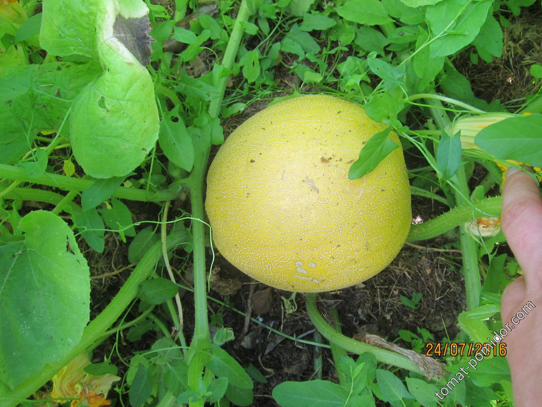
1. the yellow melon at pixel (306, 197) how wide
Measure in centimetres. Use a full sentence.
The real width of the yellow melon at pixel (306, 197) is roughly 17.2 cm.
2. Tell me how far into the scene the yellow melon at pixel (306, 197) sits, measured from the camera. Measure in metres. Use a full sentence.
Seen from the camera, the yellow melon at pixel (306, 197) lies at a depth of 0.537 m.
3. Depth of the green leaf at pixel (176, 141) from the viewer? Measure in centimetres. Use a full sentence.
The distance between the lens and the green leaf at pixel (176, 141) is 54.2 cm.
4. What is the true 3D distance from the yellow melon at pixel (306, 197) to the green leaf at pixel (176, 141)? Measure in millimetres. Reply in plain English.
Straight-line distance, the yellow melon at pixel (306, 197) to the green leaf at pixel (176, 141): 115 mm.
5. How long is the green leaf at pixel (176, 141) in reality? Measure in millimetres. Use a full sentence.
The longest measurement of the green leaf at pixel (176, 141) is around 49 mm.
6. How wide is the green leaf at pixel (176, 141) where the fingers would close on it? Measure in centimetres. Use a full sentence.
From the image, the width of the green leaf at pixel (176, 141) is estimated at 2.6 cm.
